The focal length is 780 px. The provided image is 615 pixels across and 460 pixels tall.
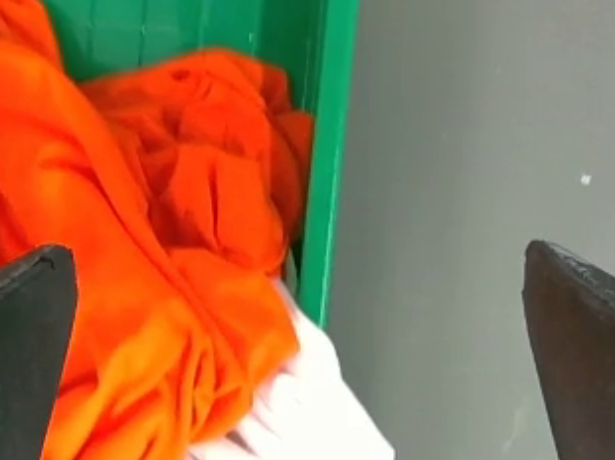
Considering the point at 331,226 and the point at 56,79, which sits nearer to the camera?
the point at 56,79

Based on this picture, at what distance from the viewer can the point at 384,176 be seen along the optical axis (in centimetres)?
36.2

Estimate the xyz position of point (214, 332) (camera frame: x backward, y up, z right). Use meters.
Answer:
(-0.260, -0.034, -0.031)

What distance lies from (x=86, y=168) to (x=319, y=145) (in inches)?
3.50

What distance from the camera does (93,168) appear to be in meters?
0.28

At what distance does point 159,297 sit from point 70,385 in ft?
0.14

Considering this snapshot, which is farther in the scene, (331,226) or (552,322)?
(331,226)

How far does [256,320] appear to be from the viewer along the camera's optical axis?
0.27 m

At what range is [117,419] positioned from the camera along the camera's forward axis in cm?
25.9

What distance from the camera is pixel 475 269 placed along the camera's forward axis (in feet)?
1.20

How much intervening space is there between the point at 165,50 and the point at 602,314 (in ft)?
0.93

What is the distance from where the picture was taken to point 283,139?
1.087 ft

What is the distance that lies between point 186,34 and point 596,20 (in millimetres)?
189

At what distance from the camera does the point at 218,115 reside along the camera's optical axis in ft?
1.09

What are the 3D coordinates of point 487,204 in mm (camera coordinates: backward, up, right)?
(-361, 12, 84)

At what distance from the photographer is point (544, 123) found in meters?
0.35

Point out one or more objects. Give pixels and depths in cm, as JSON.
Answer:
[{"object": "orange t-shirt", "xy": [4, 162], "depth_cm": 28.5}]
